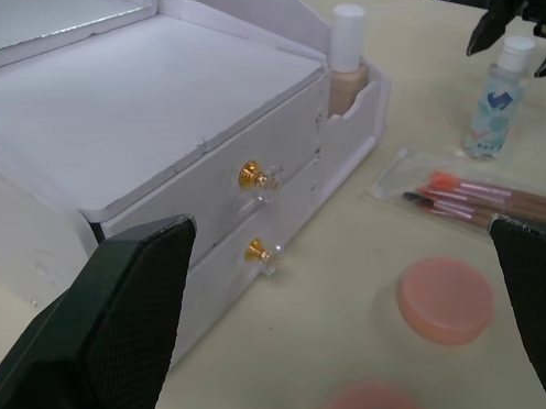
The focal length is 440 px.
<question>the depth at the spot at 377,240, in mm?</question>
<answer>299mm.</answer>
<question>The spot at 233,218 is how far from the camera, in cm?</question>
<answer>21.6cm.</answer>
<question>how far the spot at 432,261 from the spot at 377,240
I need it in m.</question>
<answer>0.044m.</answer>
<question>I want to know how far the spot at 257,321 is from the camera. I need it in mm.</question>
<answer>251mm.</answer>
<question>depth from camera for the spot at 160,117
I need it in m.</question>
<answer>0.194m.</answer>
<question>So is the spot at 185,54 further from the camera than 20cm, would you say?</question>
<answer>Yes.</answer>
